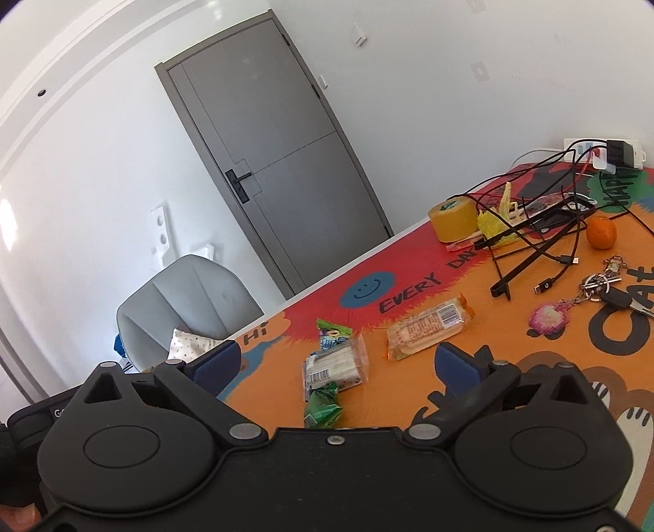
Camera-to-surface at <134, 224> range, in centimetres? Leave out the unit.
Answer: 168
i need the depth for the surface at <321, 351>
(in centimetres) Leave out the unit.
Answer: 34
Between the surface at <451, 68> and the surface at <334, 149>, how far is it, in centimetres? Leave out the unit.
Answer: 126
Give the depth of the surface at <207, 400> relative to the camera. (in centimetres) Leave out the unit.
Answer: 7
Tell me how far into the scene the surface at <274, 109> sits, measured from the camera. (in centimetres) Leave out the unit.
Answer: 173
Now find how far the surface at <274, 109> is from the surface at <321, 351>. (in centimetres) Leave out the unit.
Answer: 181
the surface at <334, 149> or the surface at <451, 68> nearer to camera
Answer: surface at <451, 68>
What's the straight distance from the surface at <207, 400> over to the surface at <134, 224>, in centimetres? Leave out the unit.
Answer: 210
